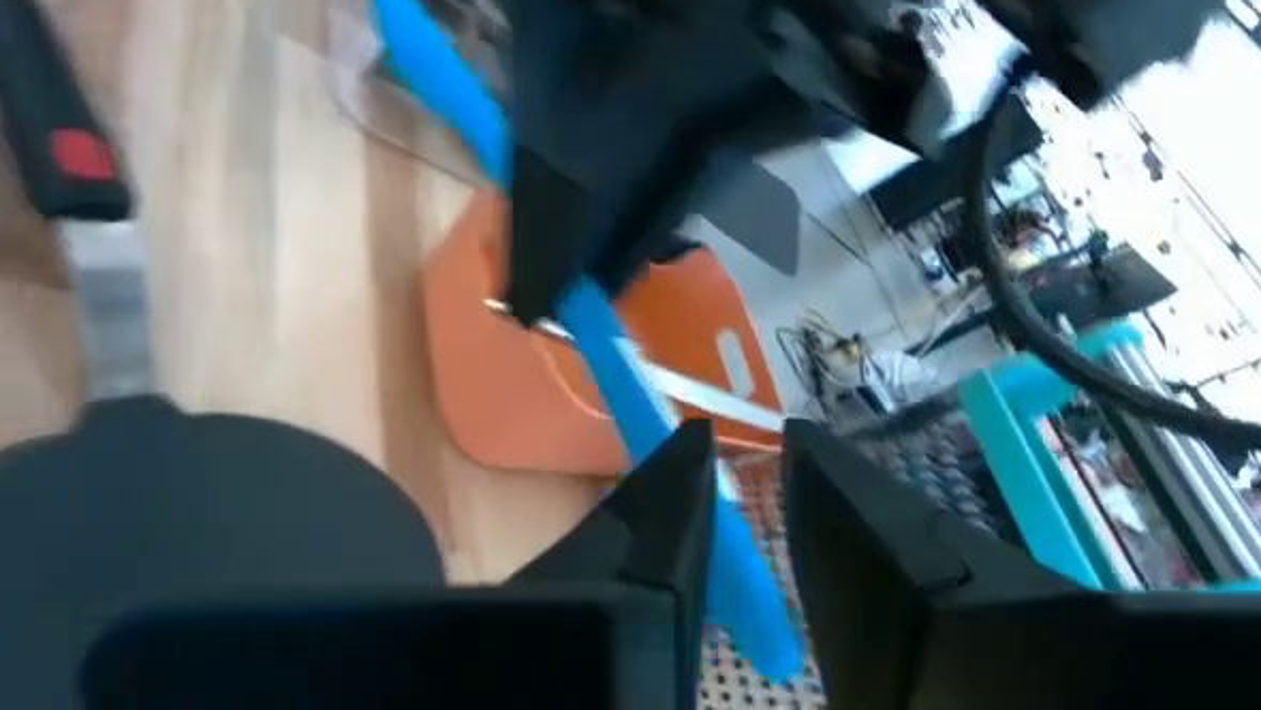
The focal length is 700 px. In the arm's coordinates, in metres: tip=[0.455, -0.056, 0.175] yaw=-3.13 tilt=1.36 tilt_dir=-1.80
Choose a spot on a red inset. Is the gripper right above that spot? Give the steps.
Red inset: pixel (82, 155)
Where the gripper would land: below the image
Error right in the image ≈ -0.125 m
Error up in the image ≈ 0.129 m
Image right, in the arm's axes = (cos(yaw), sin(yaw)) = (cos(-3.13), sin(-3.13)) = (-1.000, -0.012)
Image up, in the arm's axes = (-sin(yaw), cos(yaw)) = (0.012, -1.000)
Move = error right × image right + error up × image up = -0.125 × (-1.000, -0.012) + 0.129 × (0.012, -1.000) = (0.127, -0.128) m
Target = tip + move = (0.455, -0.056) + (0.127, -0.128) = (0.582, -0.184) m
Distance to move = √(0.127² + (-0.128)²) = 0.180 m
Lined up (within 0.02 m)? 0.180 ≥ 0.02, so no
